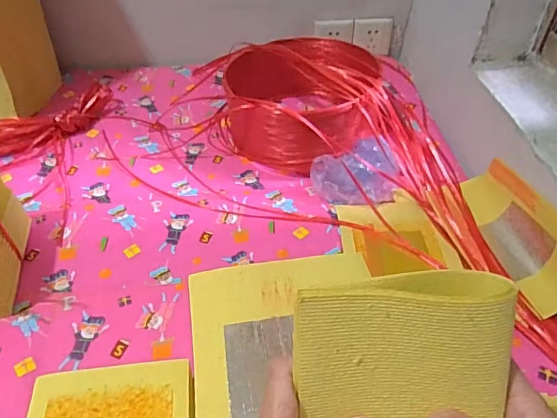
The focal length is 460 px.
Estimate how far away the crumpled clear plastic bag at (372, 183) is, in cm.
73.4
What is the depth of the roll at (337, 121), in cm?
82.5
